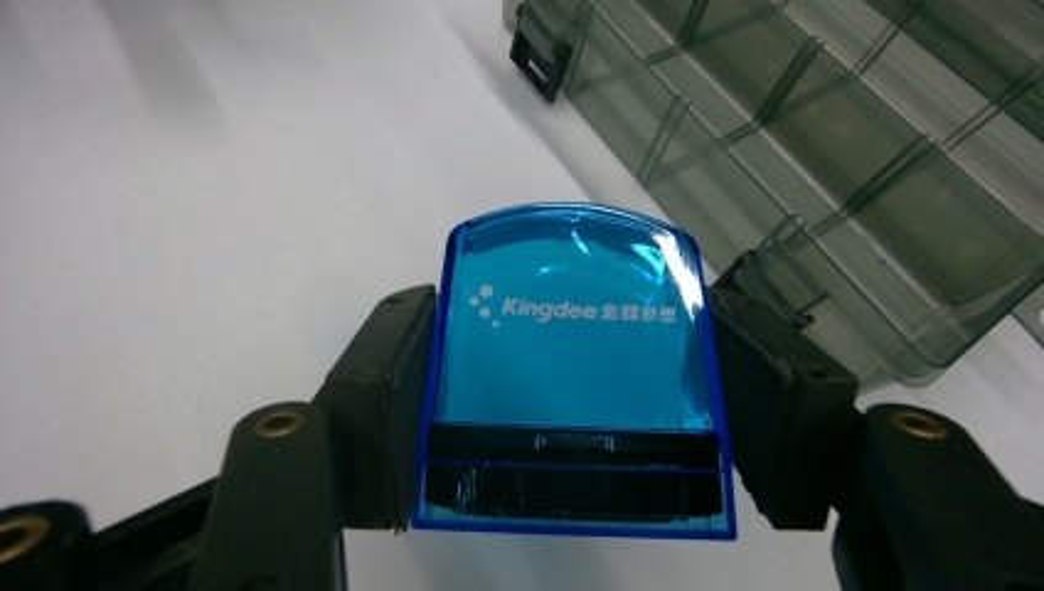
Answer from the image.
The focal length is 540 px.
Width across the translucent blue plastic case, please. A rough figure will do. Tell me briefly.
4 centimetres, roughly.
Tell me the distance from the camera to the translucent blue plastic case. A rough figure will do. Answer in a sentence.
The translucent blue plastic case sits about 8 centimetres away.
